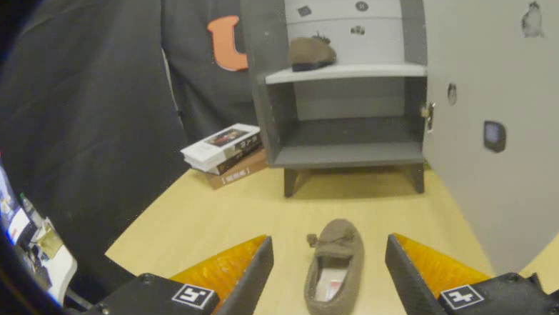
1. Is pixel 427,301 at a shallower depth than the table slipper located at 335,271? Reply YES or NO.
YES
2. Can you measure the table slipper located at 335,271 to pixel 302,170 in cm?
roughly 42.4 centimetres
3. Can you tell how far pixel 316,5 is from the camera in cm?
roughly 55.0 centimetres
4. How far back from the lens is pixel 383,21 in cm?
roughly 52.1 centimetres
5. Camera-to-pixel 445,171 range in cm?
roughly 31.0 centimetres
